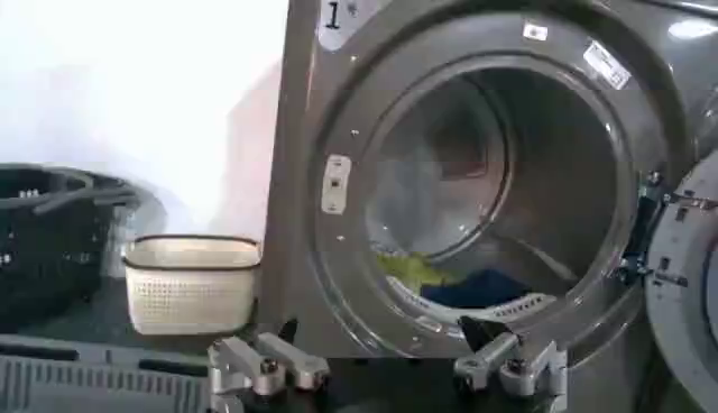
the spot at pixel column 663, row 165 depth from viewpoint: 0.330 meters.
